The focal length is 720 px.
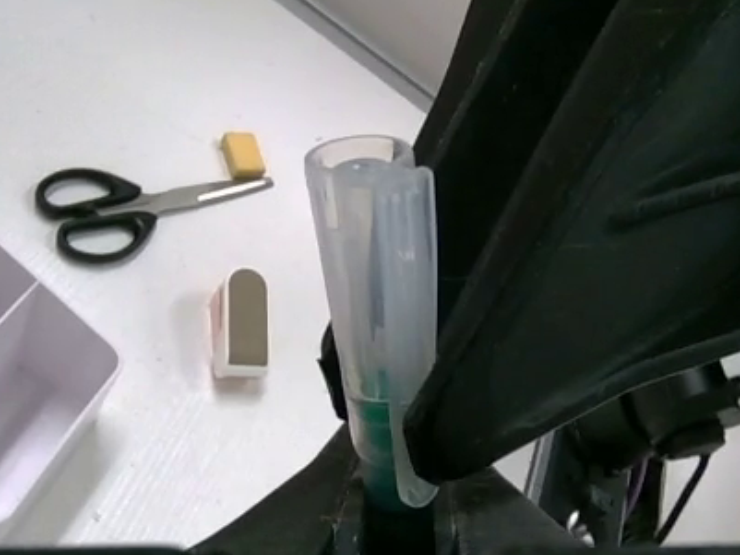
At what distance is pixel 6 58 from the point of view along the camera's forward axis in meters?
0.491

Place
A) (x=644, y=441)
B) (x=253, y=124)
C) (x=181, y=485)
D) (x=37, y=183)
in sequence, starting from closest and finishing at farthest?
(x=181, y=485), (x=37, y=183), (x=644, y=441), (x=253, y=124)

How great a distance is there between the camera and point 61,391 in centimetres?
39.1

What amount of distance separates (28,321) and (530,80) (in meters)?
0.311

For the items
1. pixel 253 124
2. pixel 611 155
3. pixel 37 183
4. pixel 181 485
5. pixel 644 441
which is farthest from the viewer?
pixel 253 124

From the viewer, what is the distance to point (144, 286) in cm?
45.1

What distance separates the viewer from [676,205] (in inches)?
3.36

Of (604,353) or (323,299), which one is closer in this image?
(604,353)

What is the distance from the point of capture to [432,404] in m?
0.082

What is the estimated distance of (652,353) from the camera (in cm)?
9.1

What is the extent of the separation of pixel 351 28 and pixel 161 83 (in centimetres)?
23.3

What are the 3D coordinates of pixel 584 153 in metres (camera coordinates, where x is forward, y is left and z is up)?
(0.077, -0.023, 0.013)

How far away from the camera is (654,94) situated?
7.6 centimetres

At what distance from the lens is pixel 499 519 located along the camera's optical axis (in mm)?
84

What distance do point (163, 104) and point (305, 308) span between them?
0.579 ft

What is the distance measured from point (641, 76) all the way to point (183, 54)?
0.535m

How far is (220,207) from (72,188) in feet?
0.299

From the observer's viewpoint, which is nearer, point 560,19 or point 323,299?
point 560,19

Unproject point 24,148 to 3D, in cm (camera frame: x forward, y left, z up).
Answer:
(46.4, 20.6, 7.6)

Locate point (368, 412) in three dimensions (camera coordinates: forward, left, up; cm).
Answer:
(9.0, 0.0, -1.7)

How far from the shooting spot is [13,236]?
431 millimetres

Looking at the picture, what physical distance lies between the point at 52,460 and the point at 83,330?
59mm
